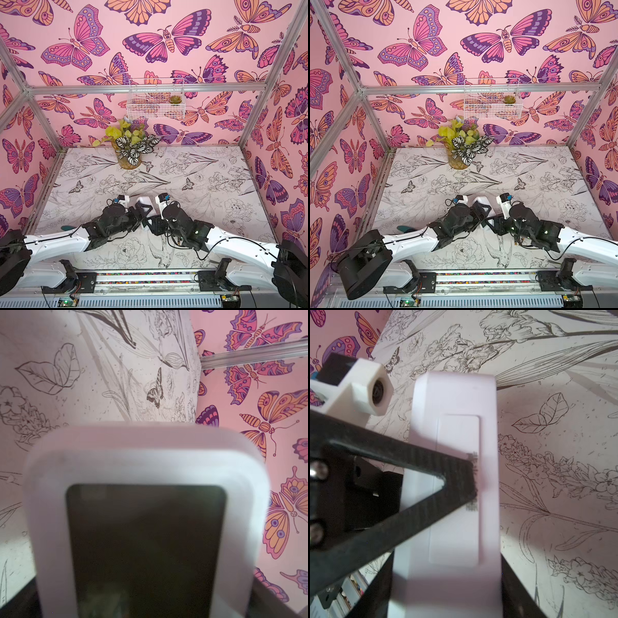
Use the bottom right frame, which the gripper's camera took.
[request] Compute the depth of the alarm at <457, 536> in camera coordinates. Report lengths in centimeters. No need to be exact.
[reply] 8 cm
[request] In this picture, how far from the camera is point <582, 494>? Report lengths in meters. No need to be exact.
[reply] 0.19 m
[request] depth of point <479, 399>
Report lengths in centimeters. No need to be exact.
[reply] 10 cm
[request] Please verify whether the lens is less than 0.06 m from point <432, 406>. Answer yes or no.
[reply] no
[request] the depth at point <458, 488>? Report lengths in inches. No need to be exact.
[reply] 3 in
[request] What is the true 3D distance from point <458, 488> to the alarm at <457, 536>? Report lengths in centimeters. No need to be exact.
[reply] 2 cm
